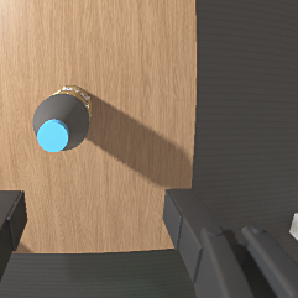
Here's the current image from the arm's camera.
The distance of the bottle at (64, 112) from the point at (68, 48) is about 7.4 inches.
The estimated distance from the point at (140, 280) to the point at (242, 93) is 45.5 inches.
The photo places the bottle at (64, 112) at a depth of 11.6 inches.
The range from the camera to the point at (166, 1) is 17.2 inches.
The depth of the point at (108, 41) is 17.3 inches.
